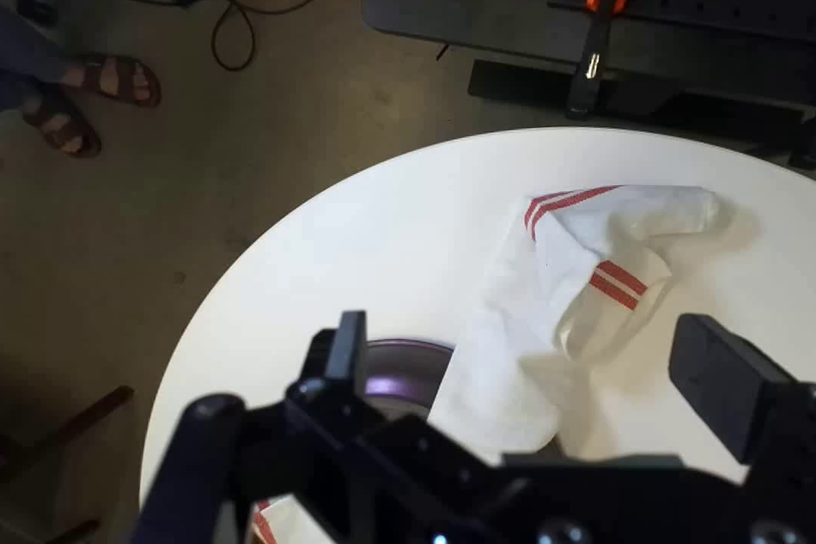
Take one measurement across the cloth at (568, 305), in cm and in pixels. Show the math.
Actual size ≈ 13.1 cm
Edges: (498, 257), (622, 343)
Apparent size = √((622 − 498)² + (343 − 257)²) = 151 px
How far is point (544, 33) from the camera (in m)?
0.50
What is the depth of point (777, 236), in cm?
46.3
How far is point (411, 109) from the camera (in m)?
1.38
